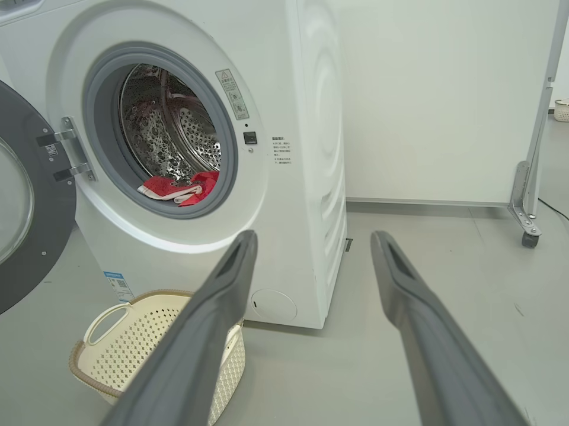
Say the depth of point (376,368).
Looks like 59.1 centimetres.
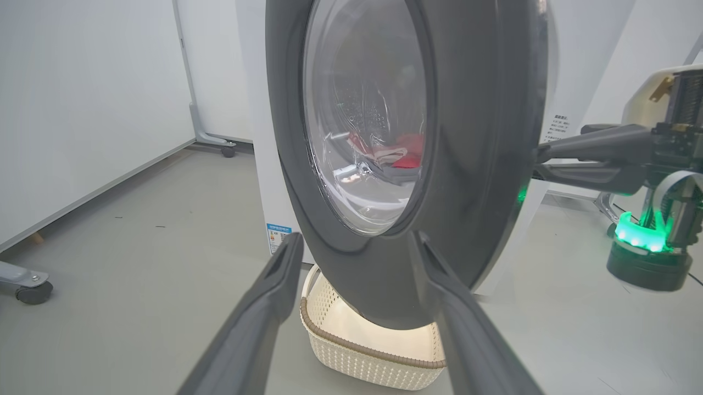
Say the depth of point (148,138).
Looks like 100.1 centimetres.
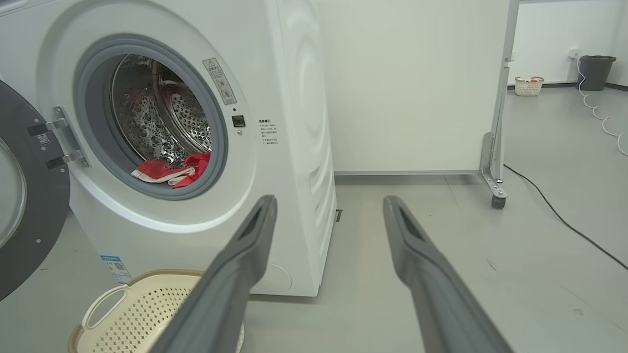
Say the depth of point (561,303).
Looks like 60.0 centimetres.
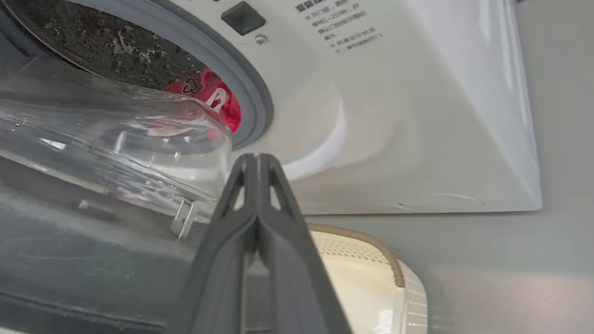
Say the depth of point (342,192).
Looks like 49.9 centimetres.
